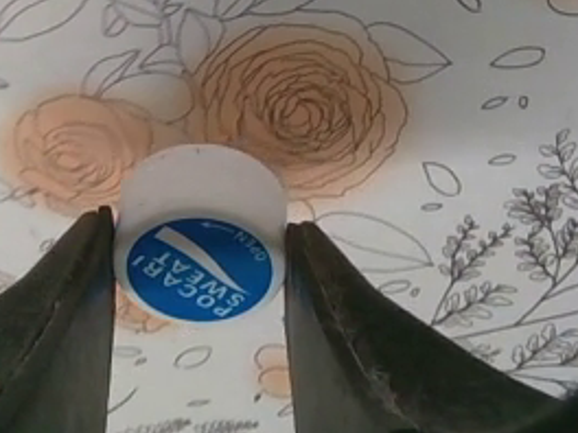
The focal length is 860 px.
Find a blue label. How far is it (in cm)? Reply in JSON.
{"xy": [200, 270], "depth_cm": 13.8}
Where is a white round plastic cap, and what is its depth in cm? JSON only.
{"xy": [200, 226], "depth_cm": 13.3}
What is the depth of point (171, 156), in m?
0.142
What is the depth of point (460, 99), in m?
0.153
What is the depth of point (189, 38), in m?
0.150
